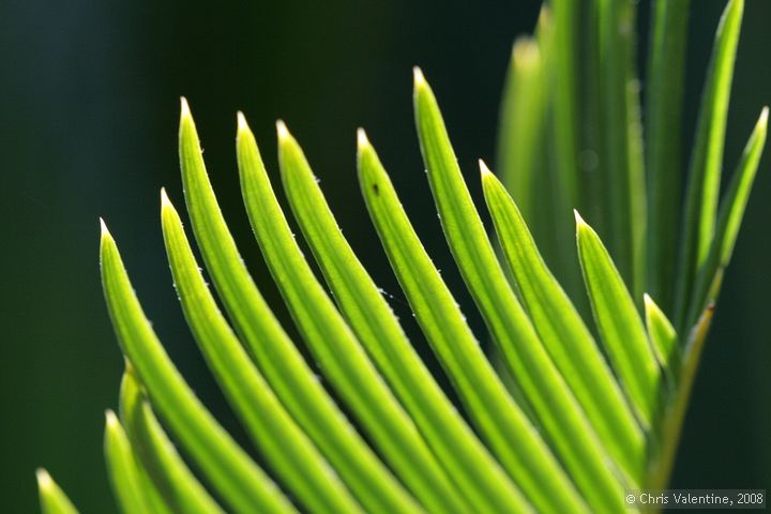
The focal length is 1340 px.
[request] Camera distance of the sunlit green leaf at pixel (x=618, y=324)?
A. 0.054 m
B. 0.195 m
C. 0.102 m
[reply] B
[request] For this image, determine the depth of the green leaflet at pixel (x=508, y=313).
A. 0.595 m
B. 0.190 m
C. 0.336 m
D. 0.107 m
[reply] B
[request] I need the actual distance from the spot at (x=519, y=372) to the green leaflet at pixel (x=508, y=313), not the on-screen one.
[reply] 0.009 m
[request] In three-dimensional space, how far apart are the sunlit green leaf at pixel (x=618, y=324) and the spot at (x=404, y=263)?
A. 0.017 m
B. 0.033 m
[reply] B
[request] Can you tell how far the spot at (x=519, y=372) is from the camera?
A. 0.094 m
B. 0.193 m
[reply] B
